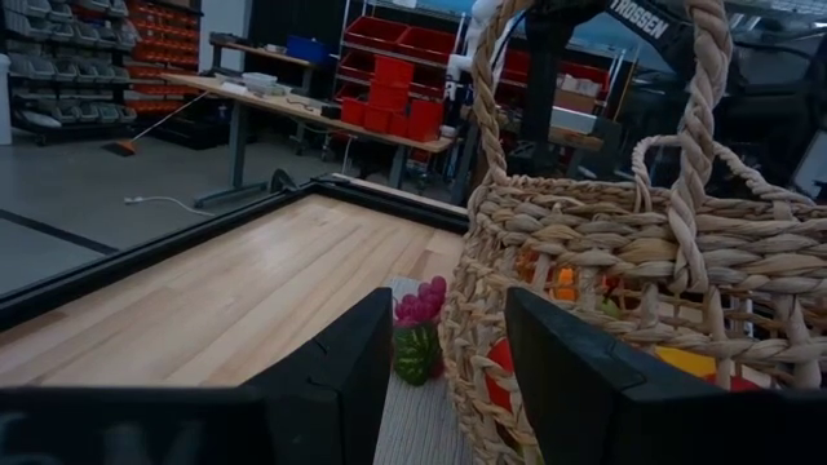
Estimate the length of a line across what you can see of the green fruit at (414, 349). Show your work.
Real size ~ 5.0 cm
Endpoints: (411, 327), (421, 384)
Size in pixels = sqrt((421 - 411)**2 + (384 - 327)**2) = 58 px
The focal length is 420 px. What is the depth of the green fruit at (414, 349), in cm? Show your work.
Distance = focal length * real size / size in pixels = 420 * 5.0 / 58 = 36.2 cm
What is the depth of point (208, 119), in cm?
398.2
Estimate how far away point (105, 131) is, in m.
3.699
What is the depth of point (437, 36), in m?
3.766
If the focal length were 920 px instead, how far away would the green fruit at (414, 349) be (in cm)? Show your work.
Distance = focal length * real size / size in pixels = 920 * 5.0 / 58 = 79.3 cm
